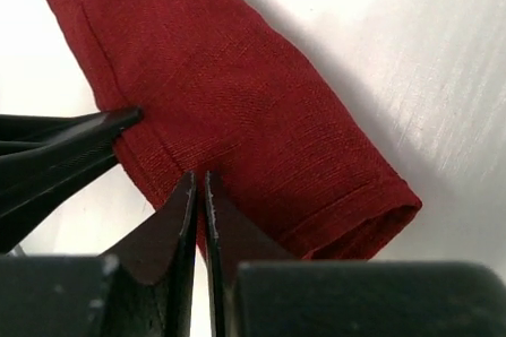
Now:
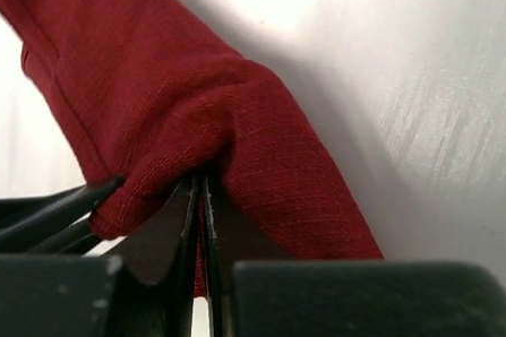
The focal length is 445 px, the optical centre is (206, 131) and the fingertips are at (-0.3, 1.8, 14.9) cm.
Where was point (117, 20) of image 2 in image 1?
out of view
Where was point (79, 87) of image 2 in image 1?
[105, 20]
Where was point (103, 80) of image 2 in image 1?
[128, 18]
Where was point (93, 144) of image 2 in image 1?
[113, 74]
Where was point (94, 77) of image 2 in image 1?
[120, 13]
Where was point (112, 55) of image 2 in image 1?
out of view
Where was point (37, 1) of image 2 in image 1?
out of view
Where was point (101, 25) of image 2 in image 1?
out of view
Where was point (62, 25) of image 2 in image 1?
out of view
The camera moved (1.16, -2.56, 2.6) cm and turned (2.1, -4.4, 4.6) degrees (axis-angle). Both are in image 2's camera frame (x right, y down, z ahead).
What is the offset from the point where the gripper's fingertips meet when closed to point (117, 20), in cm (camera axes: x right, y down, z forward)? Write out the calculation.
Match in image 1: out of view, so can't triangulate
Depth by eye ≈ 17.8 cm
Right of the camera = (x − centre x) × depth ÷ focal length = (117 − 206) × 17.8 ÷ 445 = -3.6 cm
Down from the camera = (y − centre y) × depth ÷ focal length = (20 − 131) × 17.8 ÷ 445 = -4.4 cm
From the fingertips = (right, down, depth) − fingertips = (-3.6, -4.4, 17.8) − (-0.3, 1.8, 14.9) = (-3.3, -6.2, 2.9) cm
Between the fingers? no
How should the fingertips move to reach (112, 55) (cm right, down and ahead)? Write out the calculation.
Match in image 1: out of view, so can't triangulate
Depth by eye ≈ 17.4 cm
Right of the camera = (x − centre x) × depth ÷ focal length = (112 − 206) × 17.4 ÷ 445 = -3.7 cm
Down from the camera = (y − centre y) × depth ÷ focal length = (55 − 131) × 17.4 ÷ 445 = -3.0 cm
From the fingertips = (right, down, depth) − fingertips = (-3.7, -3.0, 17.4) − (-0.3, 1.8, 14.9) = (-3.4, -4.8, 2.5) cm
Between the fingers? no
